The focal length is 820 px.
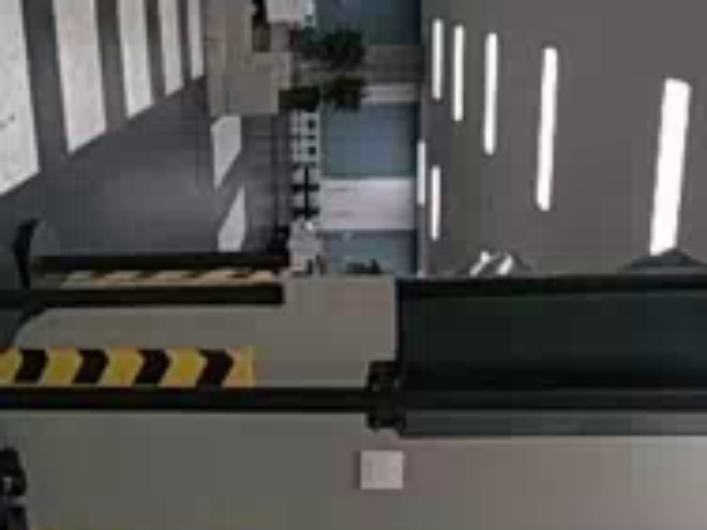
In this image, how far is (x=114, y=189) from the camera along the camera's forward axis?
3749mm

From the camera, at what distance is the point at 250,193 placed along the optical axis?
9.440 meters

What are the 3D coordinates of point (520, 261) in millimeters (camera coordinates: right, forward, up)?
(1410, 7355, 43)

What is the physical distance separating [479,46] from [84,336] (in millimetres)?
7394

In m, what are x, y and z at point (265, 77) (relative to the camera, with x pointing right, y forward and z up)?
(-0.745, 6.672, 1.561)

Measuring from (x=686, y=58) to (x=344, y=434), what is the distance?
8.666 ft

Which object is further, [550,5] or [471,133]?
[471,133]

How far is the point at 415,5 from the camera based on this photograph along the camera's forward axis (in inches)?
526.26

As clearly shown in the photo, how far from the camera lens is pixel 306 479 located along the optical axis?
249.4 centimetres

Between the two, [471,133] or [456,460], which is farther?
[471,133]

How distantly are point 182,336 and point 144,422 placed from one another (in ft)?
0.943

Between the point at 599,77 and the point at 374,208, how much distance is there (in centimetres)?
943.2

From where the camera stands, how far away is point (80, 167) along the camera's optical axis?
3222 mm

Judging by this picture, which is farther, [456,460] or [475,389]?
[456,460]

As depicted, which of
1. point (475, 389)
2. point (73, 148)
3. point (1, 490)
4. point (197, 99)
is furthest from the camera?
point (197, 99)

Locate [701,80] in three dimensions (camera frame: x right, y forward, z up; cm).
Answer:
(153.7, 386.1, 83.4)

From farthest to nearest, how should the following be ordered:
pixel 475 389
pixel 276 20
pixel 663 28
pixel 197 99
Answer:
pixel 276 20 > pixel 197 99 > pixel 663 28 > pixel 475 389

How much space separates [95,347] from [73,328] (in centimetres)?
15.8

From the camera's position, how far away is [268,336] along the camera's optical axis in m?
2.582

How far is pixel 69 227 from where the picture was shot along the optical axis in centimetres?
308.4

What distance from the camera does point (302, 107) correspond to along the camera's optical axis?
13481 mm

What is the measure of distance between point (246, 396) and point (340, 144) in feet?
42.723

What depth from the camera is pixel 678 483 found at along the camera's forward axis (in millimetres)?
2525
